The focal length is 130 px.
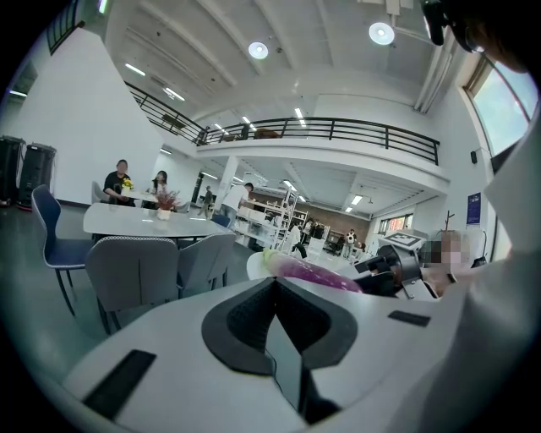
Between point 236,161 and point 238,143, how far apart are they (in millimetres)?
548

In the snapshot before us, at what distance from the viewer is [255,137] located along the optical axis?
391.0 centimetres

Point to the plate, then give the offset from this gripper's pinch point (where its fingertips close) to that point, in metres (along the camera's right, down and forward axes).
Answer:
(256, 264), offset (-0.035, 0.030, 0.098)

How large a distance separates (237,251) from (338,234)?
548.1 cm

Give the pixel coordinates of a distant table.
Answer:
[139, 195]

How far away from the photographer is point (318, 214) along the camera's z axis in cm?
669.2

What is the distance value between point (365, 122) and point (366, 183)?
1727 mm

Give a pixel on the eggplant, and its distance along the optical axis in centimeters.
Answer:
(310, 273), 14.9 centimeters

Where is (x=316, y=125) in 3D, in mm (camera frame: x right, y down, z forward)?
(1152, -2350, 2868)

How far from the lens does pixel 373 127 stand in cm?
222.6

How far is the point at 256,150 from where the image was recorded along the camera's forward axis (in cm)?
327.4

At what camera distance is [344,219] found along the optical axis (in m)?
6.22

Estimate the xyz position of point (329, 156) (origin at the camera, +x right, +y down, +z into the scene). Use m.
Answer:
(1.184, -1.219, 2.422)

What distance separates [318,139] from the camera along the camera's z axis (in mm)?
2704

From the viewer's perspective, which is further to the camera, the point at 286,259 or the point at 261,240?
the point at 261,240

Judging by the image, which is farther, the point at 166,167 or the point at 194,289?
the point at 166,167

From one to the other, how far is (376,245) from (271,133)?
18.797 ft

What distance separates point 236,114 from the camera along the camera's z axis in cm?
622.9

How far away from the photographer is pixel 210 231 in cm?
105.6
